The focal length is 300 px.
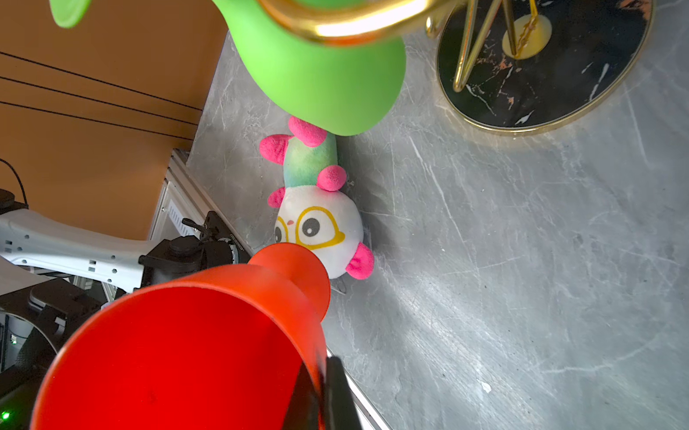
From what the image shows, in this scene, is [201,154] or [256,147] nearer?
[256,147]

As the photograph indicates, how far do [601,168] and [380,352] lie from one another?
0.280 m

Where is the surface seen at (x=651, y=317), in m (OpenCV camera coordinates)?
(0.231, 0.072, 0.245)

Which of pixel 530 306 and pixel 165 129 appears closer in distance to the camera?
pixel 530 306

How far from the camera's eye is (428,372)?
33.9 centimetres

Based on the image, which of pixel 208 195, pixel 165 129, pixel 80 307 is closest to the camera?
pixel 80 307

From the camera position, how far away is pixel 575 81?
0.248 m

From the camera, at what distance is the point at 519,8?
0.877ft

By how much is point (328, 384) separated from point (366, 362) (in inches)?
12.99

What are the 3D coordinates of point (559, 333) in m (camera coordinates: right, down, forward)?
(0.185, 0.096, 0.275)

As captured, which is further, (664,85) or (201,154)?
(201,154)

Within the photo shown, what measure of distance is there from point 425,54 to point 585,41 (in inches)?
5.54

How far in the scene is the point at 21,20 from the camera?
391 millimetres

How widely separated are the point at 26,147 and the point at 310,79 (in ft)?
2.073

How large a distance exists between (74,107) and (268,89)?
560 millimetres

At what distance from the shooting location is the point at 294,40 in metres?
0.140

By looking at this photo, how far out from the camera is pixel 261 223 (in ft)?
1.610

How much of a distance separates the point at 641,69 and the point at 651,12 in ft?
0.122

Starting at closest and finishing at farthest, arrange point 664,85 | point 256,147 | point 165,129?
point 664,85, point 256,147, point 165,129

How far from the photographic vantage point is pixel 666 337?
0.241m

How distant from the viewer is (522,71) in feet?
0.877

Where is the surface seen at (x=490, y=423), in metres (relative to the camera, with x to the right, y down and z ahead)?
(0.140, 0.189, 0.306)

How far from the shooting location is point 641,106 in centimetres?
24.4
